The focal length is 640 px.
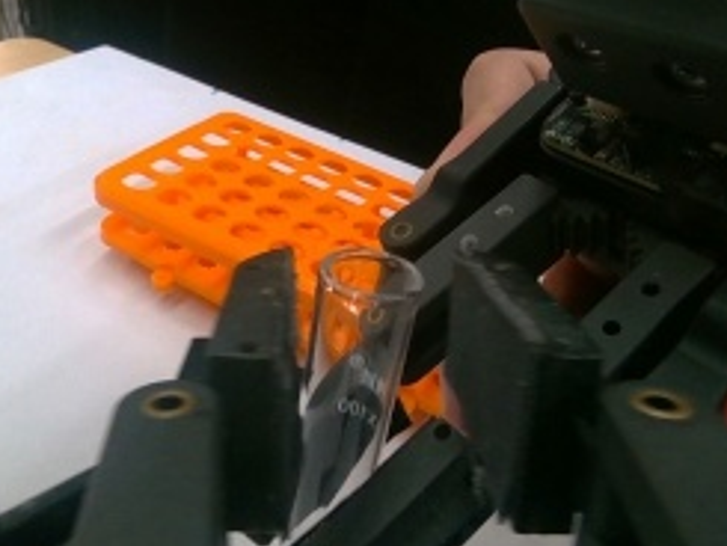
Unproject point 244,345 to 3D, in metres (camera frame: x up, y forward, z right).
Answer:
(-0.009, 0.077, -0.015)

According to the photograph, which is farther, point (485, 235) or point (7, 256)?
point (7, 256)

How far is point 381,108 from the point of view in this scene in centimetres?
116.8

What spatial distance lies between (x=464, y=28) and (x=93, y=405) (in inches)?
36.63

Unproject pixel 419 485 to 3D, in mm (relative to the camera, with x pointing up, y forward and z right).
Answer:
(-34, 102, 9)

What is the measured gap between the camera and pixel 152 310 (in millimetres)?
317

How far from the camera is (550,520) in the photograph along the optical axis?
75mm

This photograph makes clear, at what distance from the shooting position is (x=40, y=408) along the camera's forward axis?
25.7 centimetres

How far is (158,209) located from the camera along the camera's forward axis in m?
0.308

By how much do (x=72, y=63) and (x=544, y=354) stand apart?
56.5 cm

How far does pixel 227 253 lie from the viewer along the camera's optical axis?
29.4 centimetres

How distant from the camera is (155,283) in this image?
314mm

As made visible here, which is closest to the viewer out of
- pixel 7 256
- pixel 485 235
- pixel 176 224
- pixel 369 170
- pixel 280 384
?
pixel 280 384

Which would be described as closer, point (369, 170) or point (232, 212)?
point (232, 212)

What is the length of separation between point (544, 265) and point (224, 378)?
9.0 centimetres

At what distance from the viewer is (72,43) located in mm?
1364

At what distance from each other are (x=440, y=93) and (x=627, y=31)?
1.042 meters

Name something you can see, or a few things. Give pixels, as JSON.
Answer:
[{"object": "clear glass test tube", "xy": [354, 369]}]
